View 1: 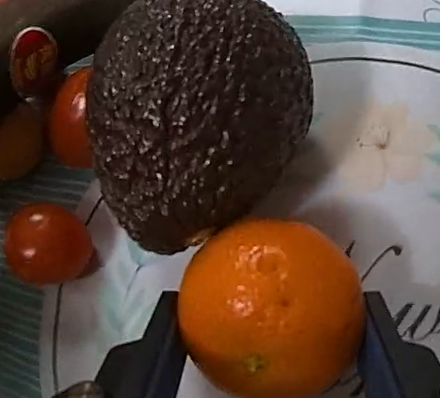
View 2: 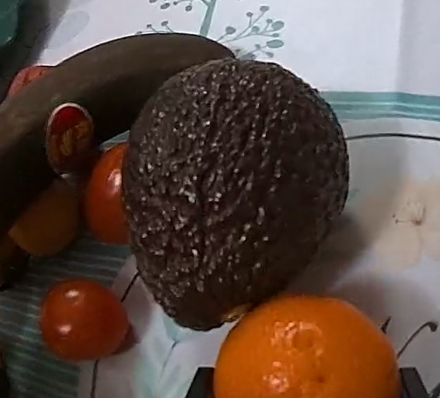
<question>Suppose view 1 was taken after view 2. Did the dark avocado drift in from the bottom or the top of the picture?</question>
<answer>The bottom.</answer>
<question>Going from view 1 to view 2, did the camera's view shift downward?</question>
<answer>No.</answer>
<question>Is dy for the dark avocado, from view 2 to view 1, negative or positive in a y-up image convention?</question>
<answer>Positive.</answer>
